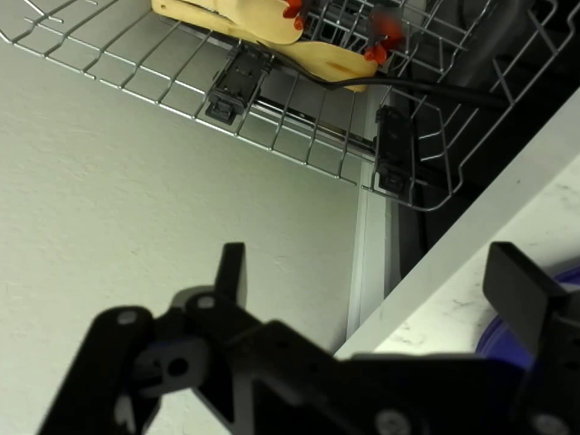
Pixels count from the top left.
Query: depth of the point at column 209, row 55
(Unit: meters)
Result: 0.598
Query: how about the point at column 219, row 122, is it farther than 0.9 m from the camera
Write 1 for yes and 0 for no.
Result: 0
Query: Compare the depth of the point at column 504, row 332 and the point at column 377, row 271. Which is farther?
Result: point at column 377, row 271
Query: What distance is the point at column 453, row 345 from the camera at (meters)?
Result: 0.311
Query: How far does the point at column 318, row 335 lie from the point of view of this shot (meters)?
Result: 0.508
Query: depth from camera for the point at column 184, row 20
(Unit: meters)
Result: 0.564
Query: distance from the point at column 318, row 335 to the point at column 504, row 332 (meters)?
Result: 0.280
